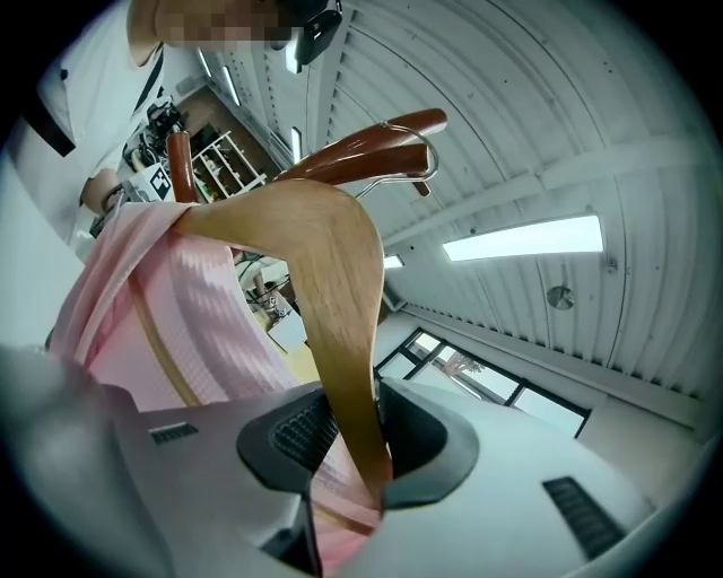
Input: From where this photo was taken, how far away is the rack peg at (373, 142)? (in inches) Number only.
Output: 5.1
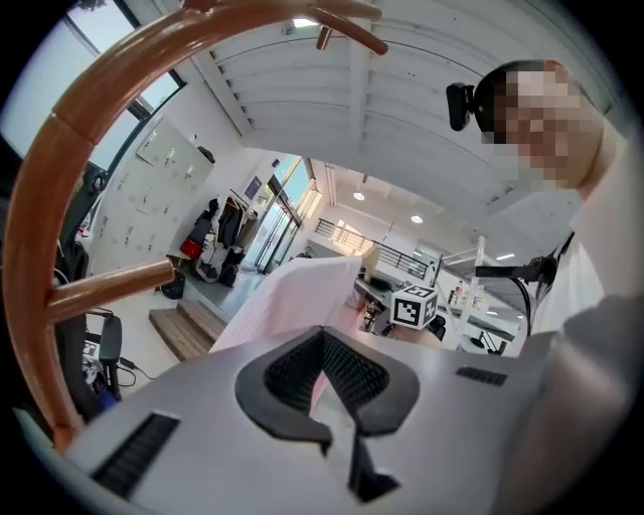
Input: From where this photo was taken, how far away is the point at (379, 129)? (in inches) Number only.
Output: 53.0
